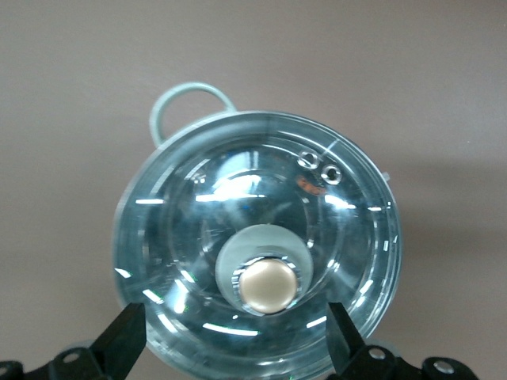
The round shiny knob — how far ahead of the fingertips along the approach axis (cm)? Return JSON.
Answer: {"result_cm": 3.2}
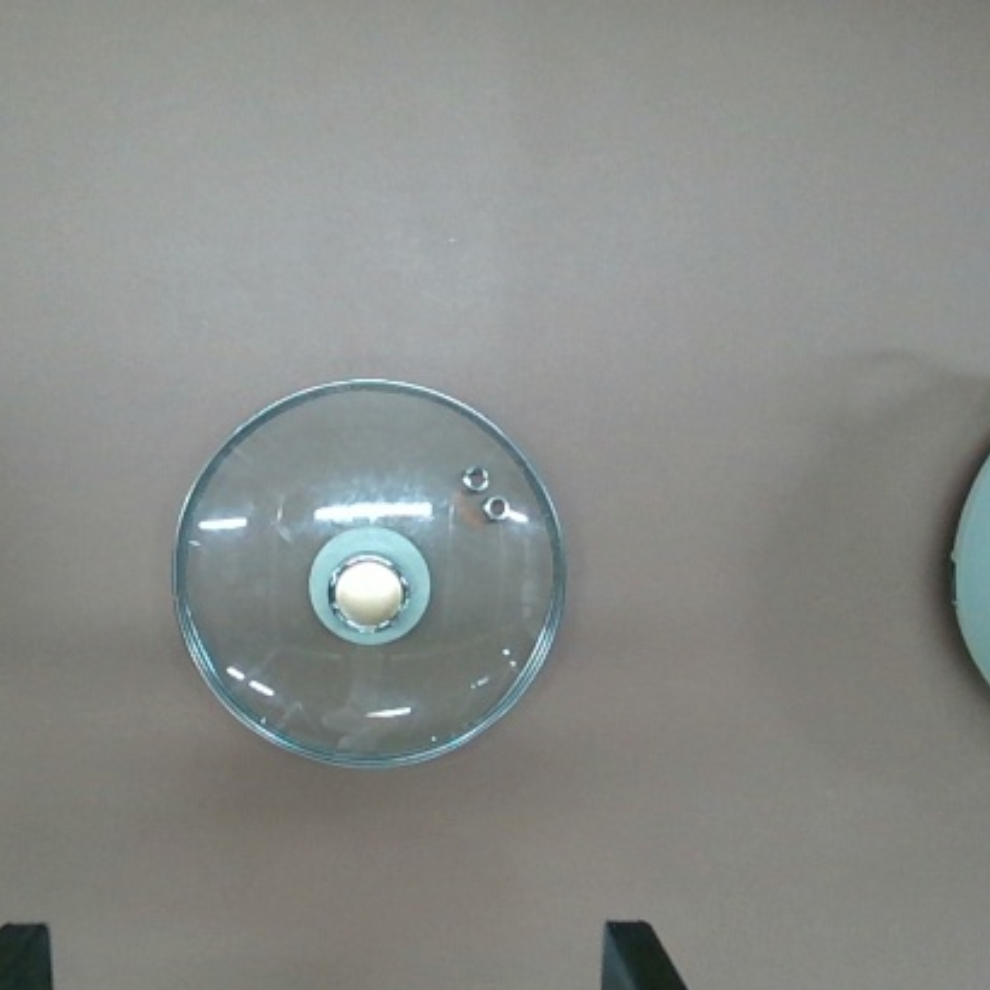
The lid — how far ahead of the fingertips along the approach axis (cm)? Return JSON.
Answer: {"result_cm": 35.7}
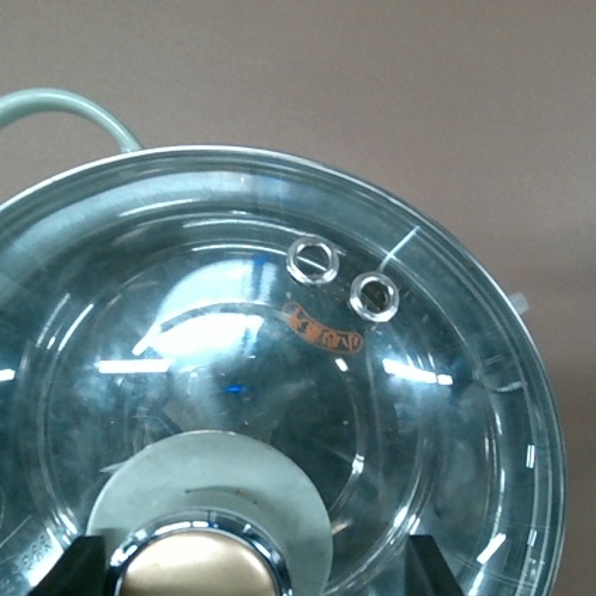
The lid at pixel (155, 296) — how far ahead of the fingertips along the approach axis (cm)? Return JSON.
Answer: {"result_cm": 4.1}
